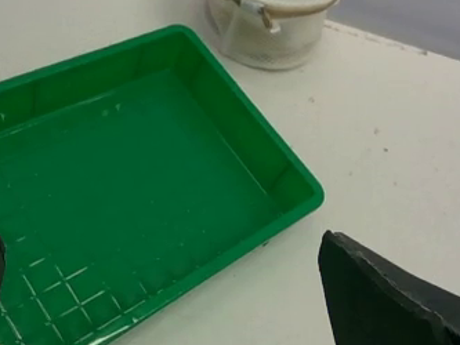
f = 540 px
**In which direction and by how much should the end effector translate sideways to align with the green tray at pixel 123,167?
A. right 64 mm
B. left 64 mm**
B

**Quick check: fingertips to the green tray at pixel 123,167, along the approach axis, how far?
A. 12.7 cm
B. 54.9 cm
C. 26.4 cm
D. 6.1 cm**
C

